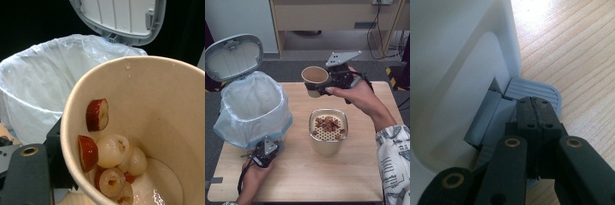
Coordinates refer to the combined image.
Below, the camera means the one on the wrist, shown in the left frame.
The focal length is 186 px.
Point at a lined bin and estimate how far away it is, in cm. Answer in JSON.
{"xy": [28, 85], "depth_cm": 32.0}
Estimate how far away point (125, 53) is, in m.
0.33
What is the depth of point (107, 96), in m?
0.11
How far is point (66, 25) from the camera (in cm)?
132.5
